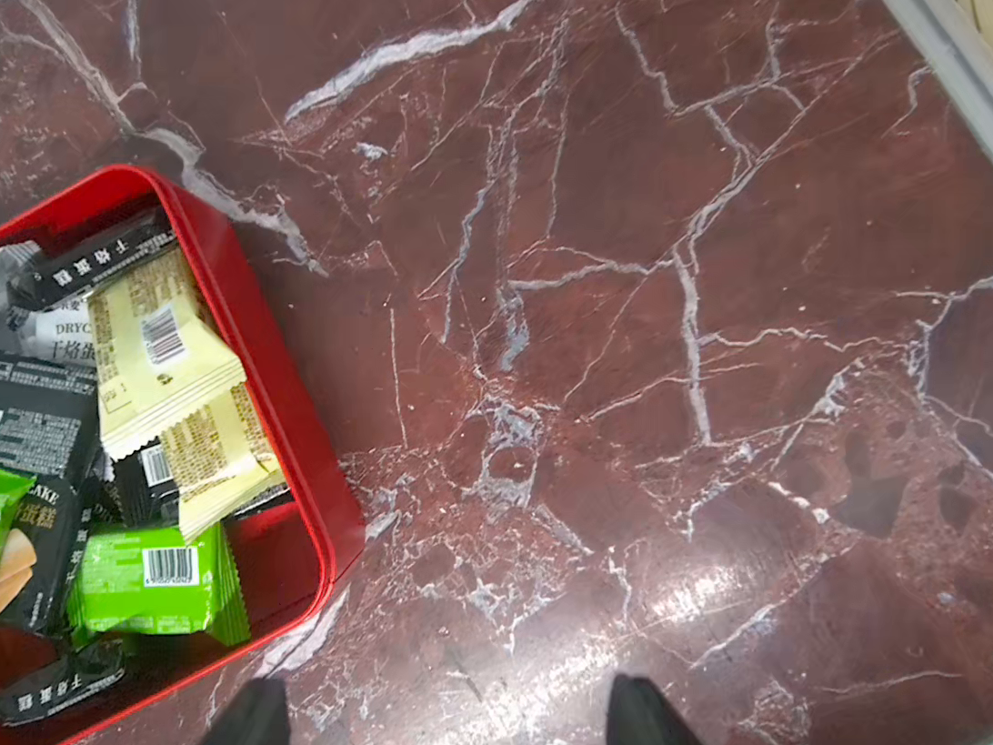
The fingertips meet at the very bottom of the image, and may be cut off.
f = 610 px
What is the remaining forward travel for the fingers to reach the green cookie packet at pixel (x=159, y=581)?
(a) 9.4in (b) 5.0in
b
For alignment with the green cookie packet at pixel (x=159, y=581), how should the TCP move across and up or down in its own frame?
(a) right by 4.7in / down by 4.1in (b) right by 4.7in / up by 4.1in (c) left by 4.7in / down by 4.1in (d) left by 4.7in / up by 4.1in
c
